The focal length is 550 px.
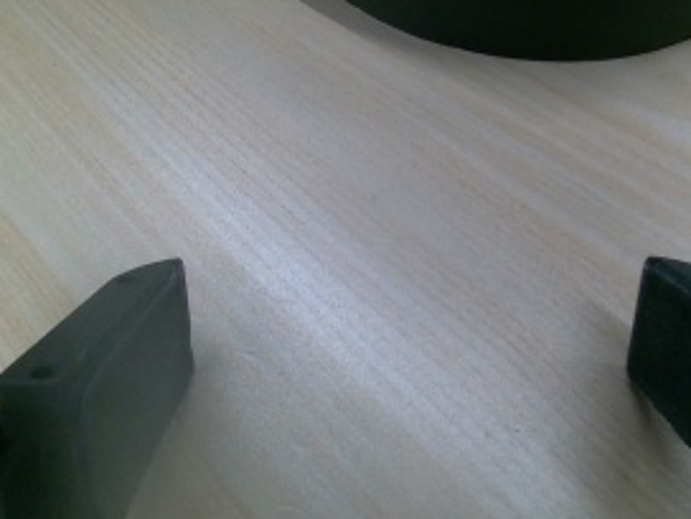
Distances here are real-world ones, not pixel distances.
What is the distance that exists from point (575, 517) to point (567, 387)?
0.022m

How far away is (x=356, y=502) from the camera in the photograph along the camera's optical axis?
0.091 m

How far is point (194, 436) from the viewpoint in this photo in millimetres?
97

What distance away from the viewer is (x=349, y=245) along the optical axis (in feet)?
0.375

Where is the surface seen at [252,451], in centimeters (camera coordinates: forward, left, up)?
(9.5, 1.6, -3.3)

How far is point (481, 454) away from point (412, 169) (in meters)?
0.062

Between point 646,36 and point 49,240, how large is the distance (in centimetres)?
14.8

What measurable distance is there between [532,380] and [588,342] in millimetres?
14

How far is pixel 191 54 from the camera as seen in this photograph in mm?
142

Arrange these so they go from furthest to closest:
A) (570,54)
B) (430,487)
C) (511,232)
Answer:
(570,54) → (511,232) → (430,487)

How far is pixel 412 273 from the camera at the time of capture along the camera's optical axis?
0.363 ft

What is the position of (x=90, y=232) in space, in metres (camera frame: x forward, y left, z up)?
(0.118, 0.054, 0.006)

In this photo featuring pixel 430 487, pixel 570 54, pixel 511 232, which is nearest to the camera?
pixel 430 487

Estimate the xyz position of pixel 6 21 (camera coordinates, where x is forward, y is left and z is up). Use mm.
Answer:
(151, 92, 64)

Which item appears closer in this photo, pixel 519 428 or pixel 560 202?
pixel 519 428

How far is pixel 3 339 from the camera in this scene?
0.107 meters

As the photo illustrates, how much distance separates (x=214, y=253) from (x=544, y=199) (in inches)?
2.80

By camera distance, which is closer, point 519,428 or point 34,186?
point 519,428

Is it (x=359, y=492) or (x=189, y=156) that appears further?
(x=189, y=156)

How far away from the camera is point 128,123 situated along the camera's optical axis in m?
0.132

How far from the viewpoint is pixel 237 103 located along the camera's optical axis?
0.134 meters

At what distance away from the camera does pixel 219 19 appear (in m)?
0.148

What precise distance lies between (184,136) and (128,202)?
21 millimetres
